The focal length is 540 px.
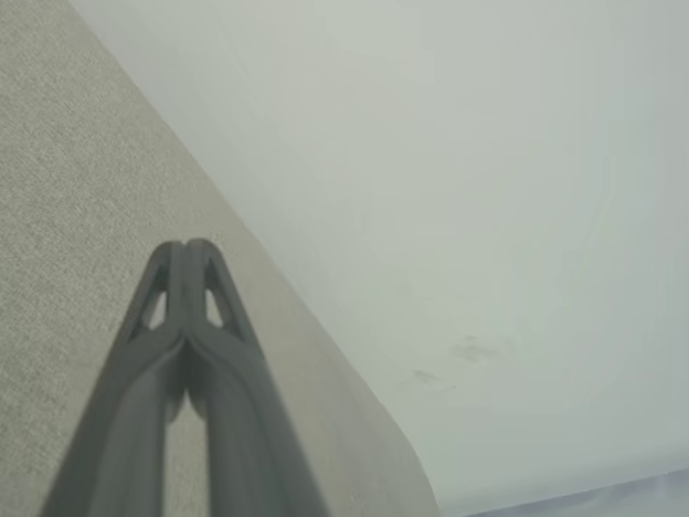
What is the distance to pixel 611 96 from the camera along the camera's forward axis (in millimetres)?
702

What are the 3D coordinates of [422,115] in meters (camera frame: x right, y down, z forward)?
(0.092, -0.175, 0.688)

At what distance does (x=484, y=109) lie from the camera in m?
0.693

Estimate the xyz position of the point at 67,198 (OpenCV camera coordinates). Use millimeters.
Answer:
(-136, -30, 247)

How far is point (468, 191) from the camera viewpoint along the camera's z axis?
76.8cm

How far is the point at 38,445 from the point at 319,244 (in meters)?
0.626

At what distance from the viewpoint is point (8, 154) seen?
219 mm

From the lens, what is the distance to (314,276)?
837 mm

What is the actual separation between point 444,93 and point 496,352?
478mm

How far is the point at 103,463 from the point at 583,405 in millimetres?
1141

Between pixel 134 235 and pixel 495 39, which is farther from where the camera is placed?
pixel 495 39

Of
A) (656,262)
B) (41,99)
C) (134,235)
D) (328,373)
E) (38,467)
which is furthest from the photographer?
(656,262)

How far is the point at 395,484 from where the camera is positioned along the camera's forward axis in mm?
553

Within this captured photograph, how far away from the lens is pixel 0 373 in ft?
0.584

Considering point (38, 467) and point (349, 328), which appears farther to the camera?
point (349, 328)

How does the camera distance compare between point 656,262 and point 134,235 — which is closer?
point 134,235

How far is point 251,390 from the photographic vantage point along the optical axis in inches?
2.88

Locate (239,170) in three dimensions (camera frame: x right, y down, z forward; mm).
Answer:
(-137, -117, 704)

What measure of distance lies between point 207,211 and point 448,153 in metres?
0.412

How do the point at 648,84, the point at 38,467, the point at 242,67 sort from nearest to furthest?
the point at 38,467 → the point at 242,67 → the point at 648,84

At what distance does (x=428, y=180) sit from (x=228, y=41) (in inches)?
12.50

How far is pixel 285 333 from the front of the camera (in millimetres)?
443

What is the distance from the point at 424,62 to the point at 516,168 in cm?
19.6
